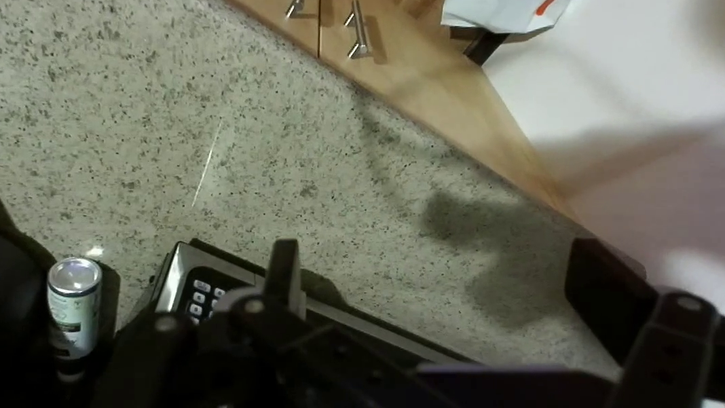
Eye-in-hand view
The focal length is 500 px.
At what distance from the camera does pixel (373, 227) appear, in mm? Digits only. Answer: 308
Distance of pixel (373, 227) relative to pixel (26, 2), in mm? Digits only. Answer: 208
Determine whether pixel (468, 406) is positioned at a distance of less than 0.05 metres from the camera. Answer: no
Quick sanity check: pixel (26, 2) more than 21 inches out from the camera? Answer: no
